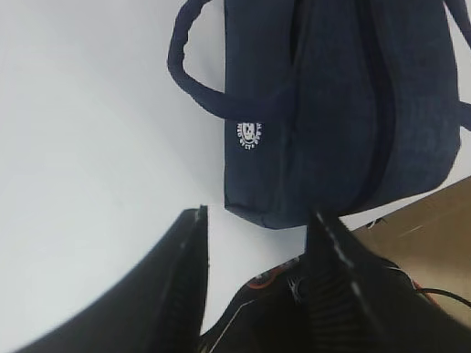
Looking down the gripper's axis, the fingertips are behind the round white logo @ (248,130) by 23.1cm.
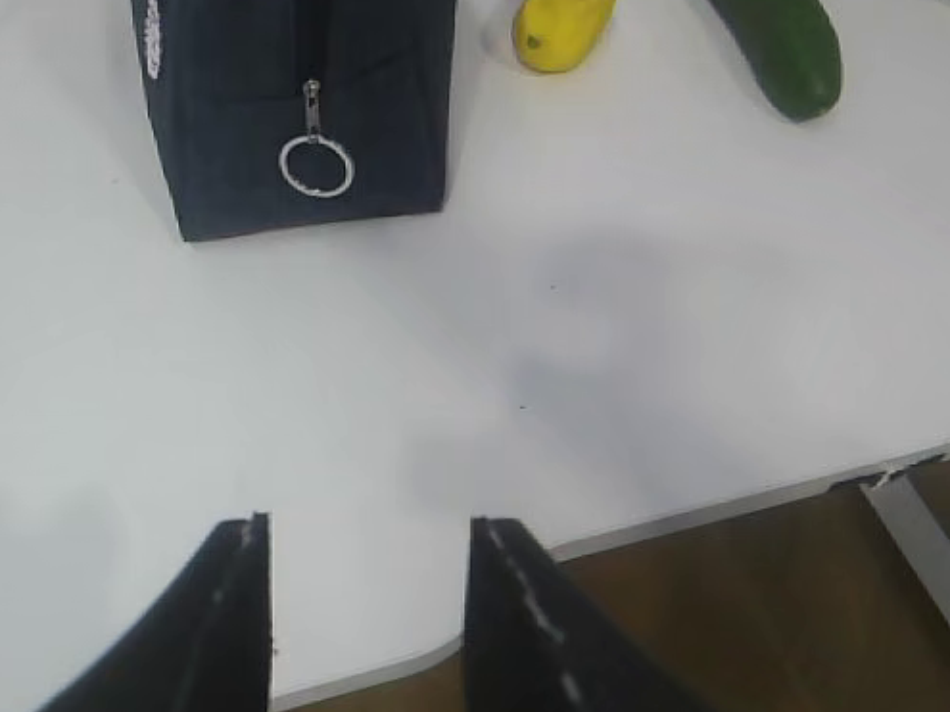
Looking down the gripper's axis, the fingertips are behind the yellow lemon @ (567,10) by 39.5cm.
